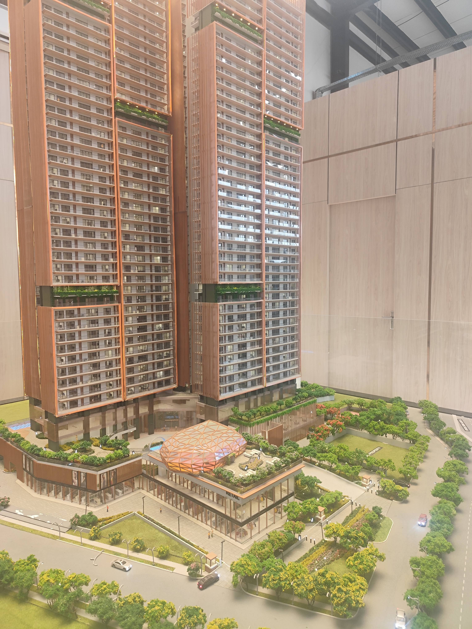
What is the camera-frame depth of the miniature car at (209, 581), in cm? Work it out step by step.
Edges: (197, 586), (218, 574)
Actual size across the view ≈ 6.5 cm
Size in pixels = √((218 − 197)² + (586 − 574)²) = 24 px
Focal length ≈ 420 px
Depth = focal length × actual size / size in pixels = 420 × 6.5 / 24 = 113.8 cm
